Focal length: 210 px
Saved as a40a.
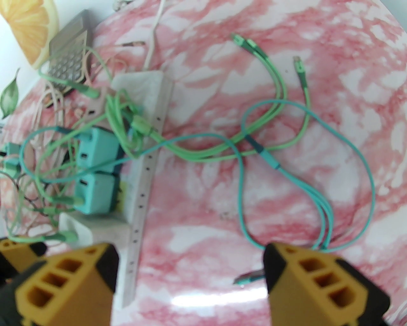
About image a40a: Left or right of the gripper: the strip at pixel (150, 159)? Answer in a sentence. For alignment with the strip at pixel (150, 159), the direction of travel is left.
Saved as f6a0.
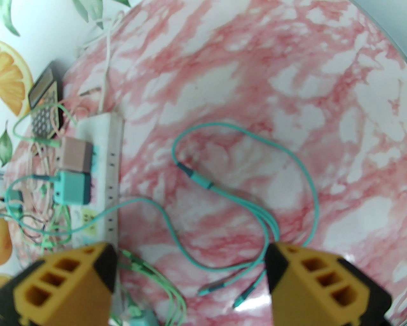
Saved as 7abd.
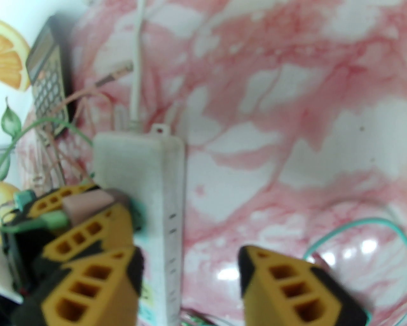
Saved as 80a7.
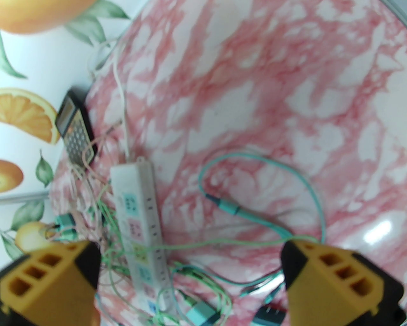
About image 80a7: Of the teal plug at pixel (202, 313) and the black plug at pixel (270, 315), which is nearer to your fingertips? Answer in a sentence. For the teal plug at pixel (202, 313) versus the black plug at pixel (270, 315), the item nearer the tool tip is the black plug.
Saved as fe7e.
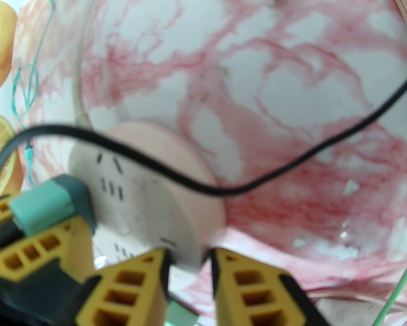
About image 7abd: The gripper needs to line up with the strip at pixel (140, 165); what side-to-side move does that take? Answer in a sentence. Centering the tool tip on the strip at pixel (140, 165) calls for a sideways translation of 36mm to the left.
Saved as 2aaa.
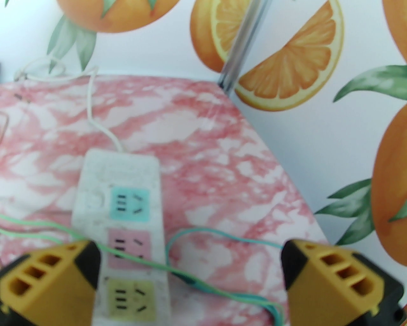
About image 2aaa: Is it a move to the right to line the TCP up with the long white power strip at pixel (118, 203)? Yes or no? No.
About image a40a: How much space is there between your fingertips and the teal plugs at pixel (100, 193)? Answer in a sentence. The gap between the jaw tips and the teal plugs at pixel (100, 193) is about 138mm.
